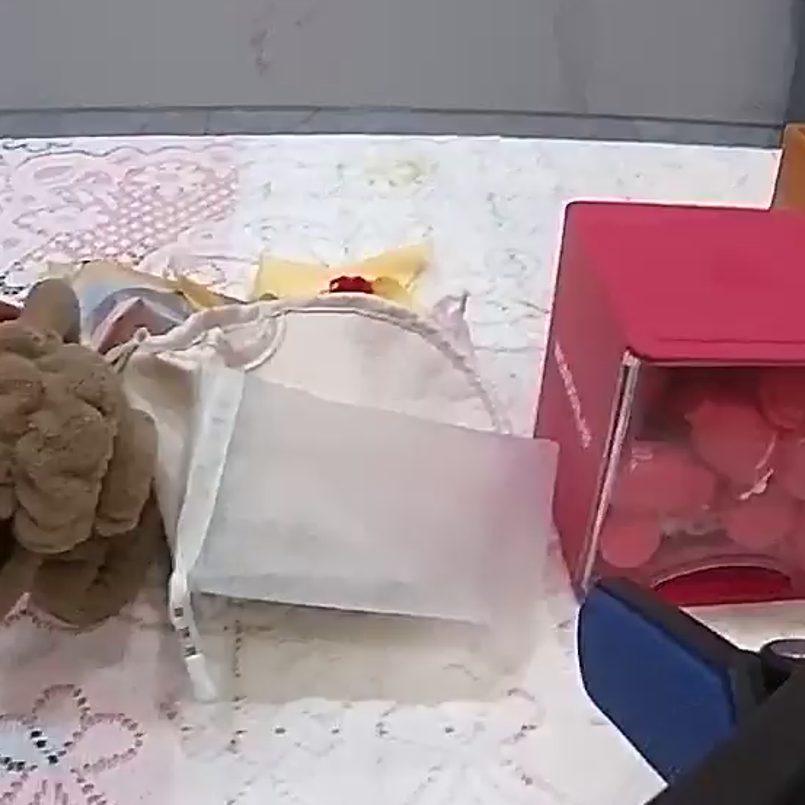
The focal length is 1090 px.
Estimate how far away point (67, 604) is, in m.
0.382
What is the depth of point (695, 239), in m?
0.399
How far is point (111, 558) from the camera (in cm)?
38.2
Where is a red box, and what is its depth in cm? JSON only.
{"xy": [724, 405], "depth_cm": 35.1}
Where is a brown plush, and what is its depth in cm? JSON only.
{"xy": [47, 463], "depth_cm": 31.6}
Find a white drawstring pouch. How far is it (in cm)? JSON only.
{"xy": [345, 500], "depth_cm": 36.8}
